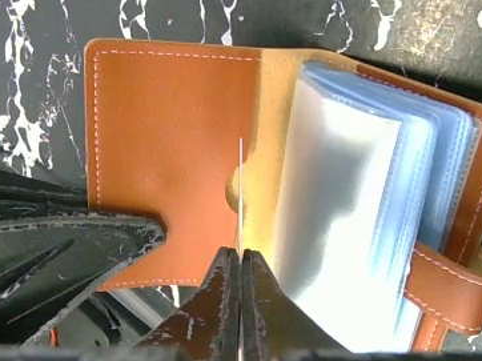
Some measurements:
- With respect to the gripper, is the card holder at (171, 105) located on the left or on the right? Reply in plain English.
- left
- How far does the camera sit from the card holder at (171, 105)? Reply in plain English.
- Maybe 18.0 cm.
